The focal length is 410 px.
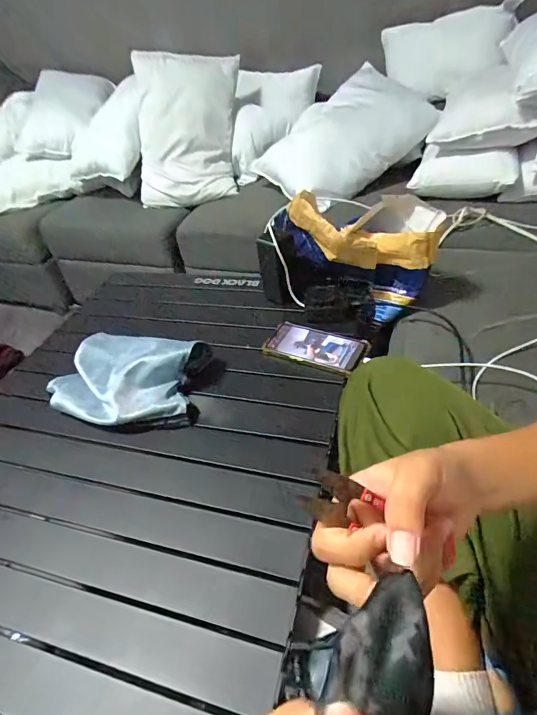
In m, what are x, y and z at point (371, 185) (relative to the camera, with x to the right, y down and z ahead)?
(0.309, -0.517, 1.245)

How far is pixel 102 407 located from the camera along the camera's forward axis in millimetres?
620

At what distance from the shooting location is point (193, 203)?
1.358 meters

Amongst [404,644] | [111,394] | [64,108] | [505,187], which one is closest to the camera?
[404,644]

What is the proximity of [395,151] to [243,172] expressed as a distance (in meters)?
0.528

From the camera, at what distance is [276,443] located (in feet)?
1.843

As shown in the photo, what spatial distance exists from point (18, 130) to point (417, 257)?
1.583 metres

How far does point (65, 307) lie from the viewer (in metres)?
1.722

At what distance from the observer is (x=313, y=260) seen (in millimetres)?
811

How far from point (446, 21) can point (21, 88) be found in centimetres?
146.7

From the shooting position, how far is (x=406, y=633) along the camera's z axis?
175 mm

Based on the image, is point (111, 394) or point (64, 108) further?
point (64, 108)

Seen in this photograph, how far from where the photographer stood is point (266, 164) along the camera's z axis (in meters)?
1.217

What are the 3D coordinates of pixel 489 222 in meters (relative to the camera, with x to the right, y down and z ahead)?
(0.548, -0.335, 1.026)

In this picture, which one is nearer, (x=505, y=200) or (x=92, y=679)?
(x=92, y=679)

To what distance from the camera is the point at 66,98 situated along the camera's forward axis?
154.1 centimetres

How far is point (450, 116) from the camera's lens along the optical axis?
1.117 metres

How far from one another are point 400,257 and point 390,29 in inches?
39.95

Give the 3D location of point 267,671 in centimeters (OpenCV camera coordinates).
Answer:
(-0.1, 28.0, 36.9)

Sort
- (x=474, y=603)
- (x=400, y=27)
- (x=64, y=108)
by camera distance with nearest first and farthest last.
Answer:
(x=474, y=603) < (x=400, y=27) < (x=64, y=108)

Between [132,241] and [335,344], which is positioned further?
[132,241]

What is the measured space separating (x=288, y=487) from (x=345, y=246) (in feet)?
1.431

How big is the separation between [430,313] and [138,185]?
114.5 cm
